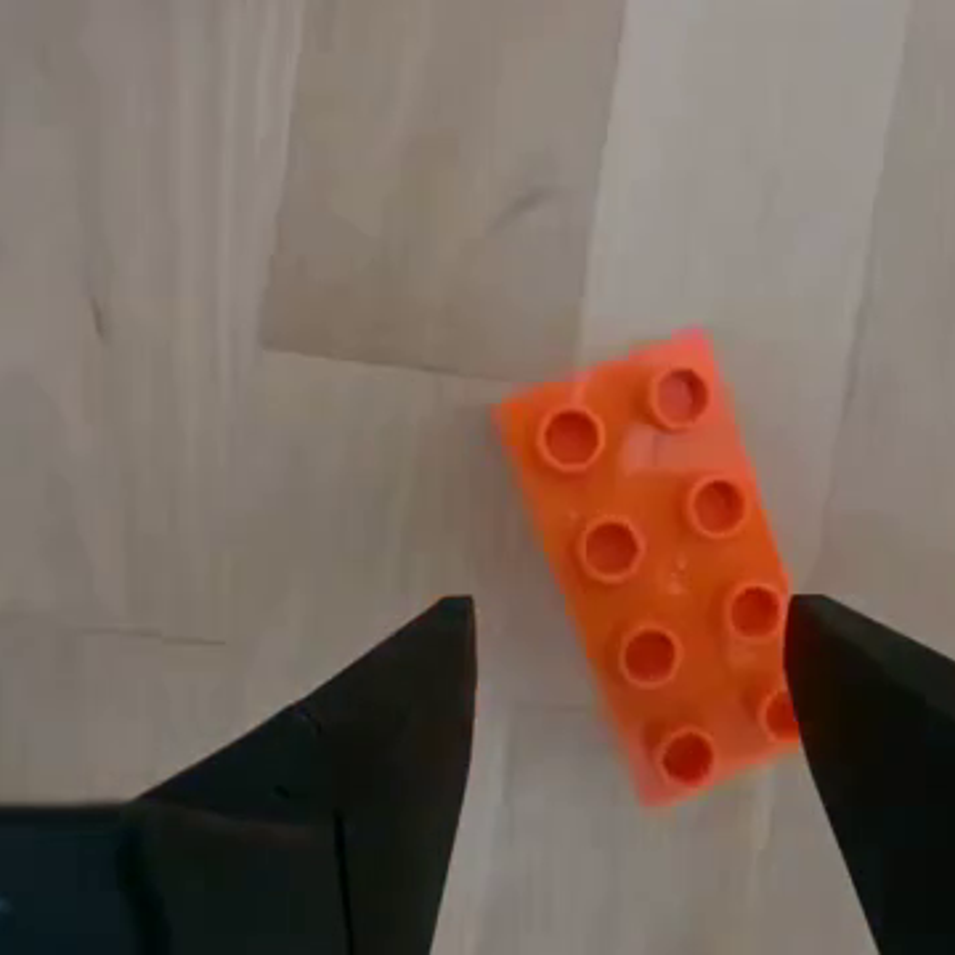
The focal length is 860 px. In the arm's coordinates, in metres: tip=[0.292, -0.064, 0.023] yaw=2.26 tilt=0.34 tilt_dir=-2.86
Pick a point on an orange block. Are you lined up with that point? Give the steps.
Orange block: at (664, 569)
Going straight down, the gripper lands at: (608, 609)
Offset right in the picture ≈ 0.008 m
Offset up in the picture ≈ 0.005 m
Picture right, in the arm's axes = (cos(yaw), sin(yaw)) = (cos(2.26), sin(2.26)) = (-0.636, 0.772)
Picture up, in the arm's axes = (-sin(yaw), cos(yaw)) = (-0.772, -0.636)
Move = offset right × picture right + offset up × picture up = 0.008 × (-0.636, 0.772) + 0.005 × (-0.772, -0.636) = (-0.009, 0.003) m
New position = tip + move = (0.292, -0.064) + (-0.009, 0.003) = (0.283, -0.061) m
Length of the move = √((-0.009)² + 0.003²) = 0.009 m
Lined up (within 0.02 m)? 0.009 < 0.02, so yes
